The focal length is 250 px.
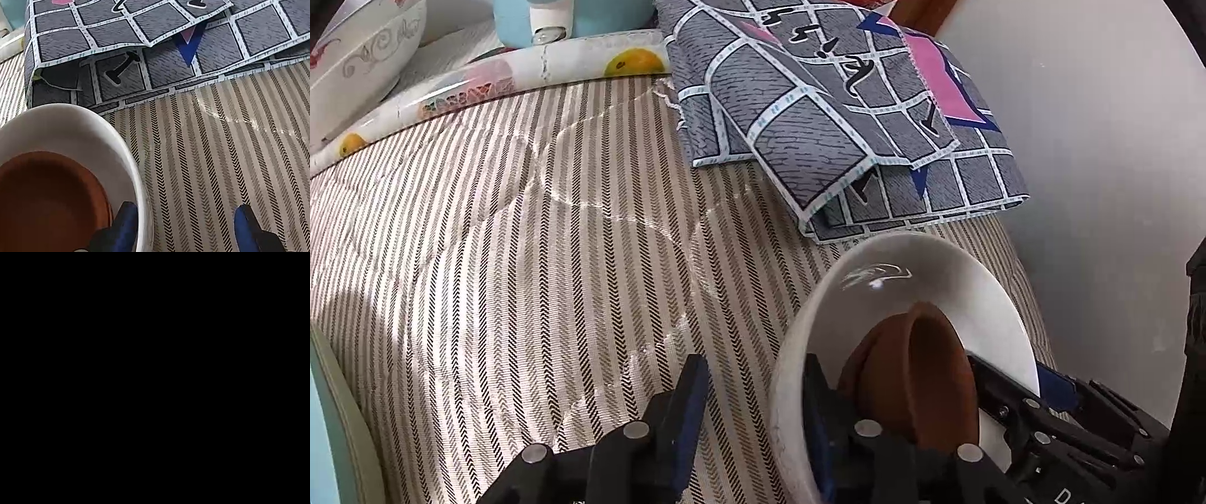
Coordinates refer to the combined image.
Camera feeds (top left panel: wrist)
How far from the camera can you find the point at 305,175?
130 millimetres

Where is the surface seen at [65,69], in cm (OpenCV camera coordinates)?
(-7.6, -4.8, 19.3)

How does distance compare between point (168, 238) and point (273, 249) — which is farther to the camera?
point (168, 238)

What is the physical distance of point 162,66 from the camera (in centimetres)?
18.9

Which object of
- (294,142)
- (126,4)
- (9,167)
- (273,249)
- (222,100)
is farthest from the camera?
(126,4)

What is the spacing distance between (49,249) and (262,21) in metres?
0.205

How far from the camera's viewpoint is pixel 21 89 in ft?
0.800

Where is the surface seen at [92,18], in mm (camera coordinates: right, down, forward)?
(-55, -91, 190)

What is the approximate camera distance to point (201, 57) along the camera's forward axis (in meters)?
0.183

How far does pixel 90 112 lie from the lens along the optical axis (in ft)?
0.378

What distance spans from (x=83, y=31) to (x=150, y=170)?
0.115 meters

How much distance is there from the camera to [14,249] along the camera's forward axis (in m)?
0.102

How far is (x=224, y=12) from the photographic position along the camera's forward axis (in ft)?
0.589

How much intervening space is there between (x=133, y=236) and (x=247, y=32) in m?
0.161

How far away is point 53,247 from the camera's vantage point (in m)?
0.109

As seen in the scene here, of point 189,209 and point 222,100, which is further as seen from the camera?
point 222,100

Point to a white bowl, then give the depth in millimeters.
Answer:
(86, 130), 125 millimeters

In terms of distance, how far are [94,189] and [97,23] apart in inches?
5.30

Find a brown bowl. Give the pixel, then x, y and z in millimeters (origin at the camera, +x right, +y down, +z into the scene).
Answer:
(42,206), at (-64, 43, 121)
